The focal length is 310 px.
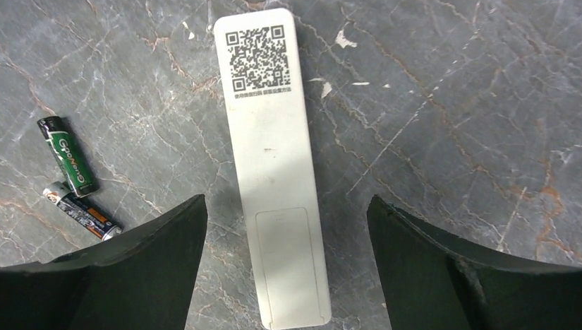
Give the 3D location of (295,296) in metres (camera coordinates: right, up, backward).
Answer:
(0.002, -0.063, -0.146)

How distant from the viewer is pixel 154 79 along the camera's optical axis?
154 mm

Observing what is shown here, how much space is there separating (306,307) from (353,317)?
0.133 feet

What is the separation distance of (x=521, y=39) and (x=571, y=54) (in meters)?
0.025

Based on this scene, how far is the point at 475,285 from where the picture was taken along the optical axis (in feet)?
0.208

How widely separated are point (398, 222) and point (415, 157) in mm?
60

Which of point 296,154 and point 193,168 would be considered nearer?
point 296,154

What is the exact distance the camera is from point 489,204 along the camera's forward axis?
0.525ft

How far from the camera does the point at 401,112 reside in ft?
0.505

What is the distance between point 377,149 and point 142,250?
0.383 feet

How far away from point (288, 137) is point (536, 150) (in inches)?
5.06

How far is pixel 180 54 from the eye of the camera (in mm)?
152

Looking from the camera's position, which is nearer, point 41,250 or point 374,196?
point 374,196

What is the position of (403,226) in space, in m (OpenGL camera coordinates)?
(0.038, -0.021, -0.104)

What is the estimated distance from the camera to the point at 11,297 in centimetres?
4.8

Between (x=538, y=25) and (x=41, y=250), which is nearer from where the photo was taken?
(x=538, y=25)

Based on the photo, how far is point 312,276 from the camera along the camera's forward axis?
0.474 ft

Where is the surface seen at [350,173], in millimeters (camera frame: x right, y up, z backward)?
(31, -4, -159)

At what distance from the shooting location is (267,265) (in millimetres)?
144

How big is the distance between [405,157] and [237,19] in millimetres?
104

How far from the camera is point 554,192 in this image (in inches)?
6.24
